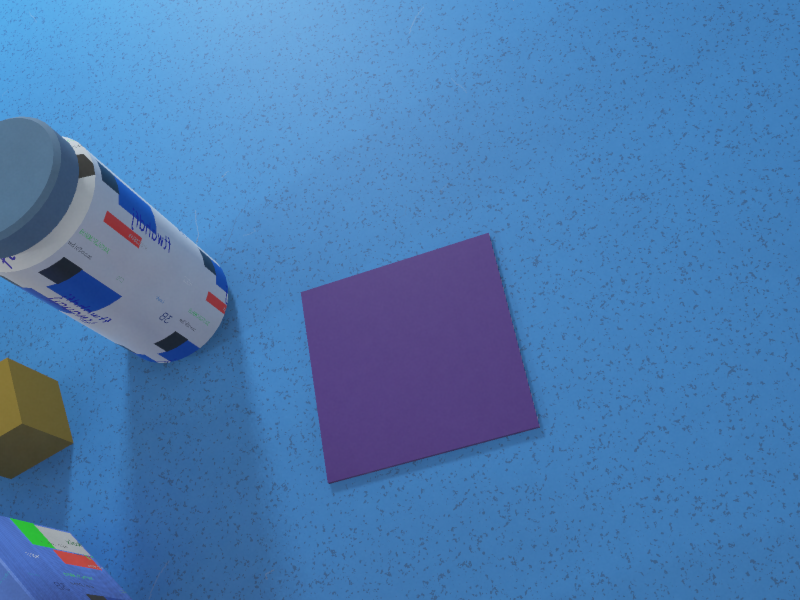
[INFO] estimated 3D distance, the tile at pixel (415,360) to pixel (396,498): 0.06 m
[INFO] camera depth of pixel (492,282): 0.41 m
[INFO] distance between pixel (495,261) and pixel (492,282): 0.01 m
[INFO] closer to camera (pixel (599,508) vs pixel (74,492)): pixel (599,508)
